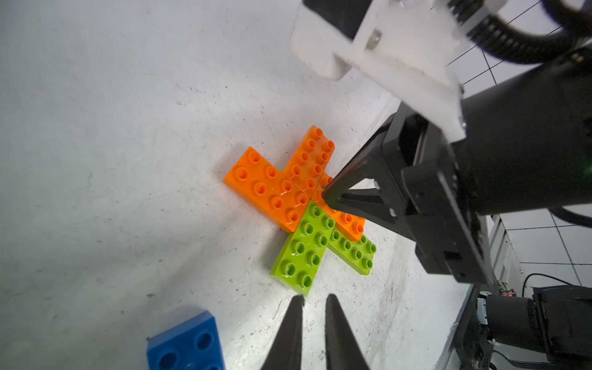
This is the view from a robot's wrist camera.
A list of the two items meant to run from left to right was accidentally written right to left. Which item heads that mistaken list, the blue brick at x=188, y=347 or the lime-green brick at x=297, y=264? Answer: the lime-green brick
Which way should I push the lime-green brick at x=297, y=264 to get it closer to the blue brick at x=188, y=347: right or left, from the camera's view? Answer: left
